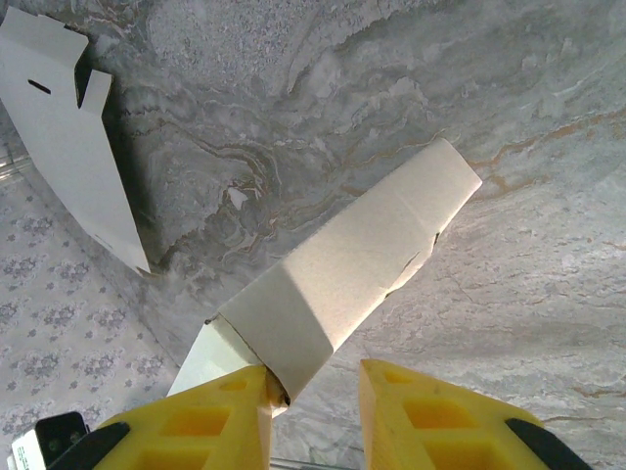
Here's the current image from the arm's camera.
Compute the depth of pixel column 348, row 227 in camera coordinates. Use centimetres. 11.5 cm.
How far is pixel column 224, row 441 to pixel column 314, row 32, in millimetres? 178 mm.
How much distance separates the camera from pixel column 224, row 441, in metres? 0.059 m.
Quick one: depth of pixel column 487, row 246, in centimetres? 18.2 cm.
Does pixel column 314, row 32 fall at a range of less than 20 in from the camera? Yep.
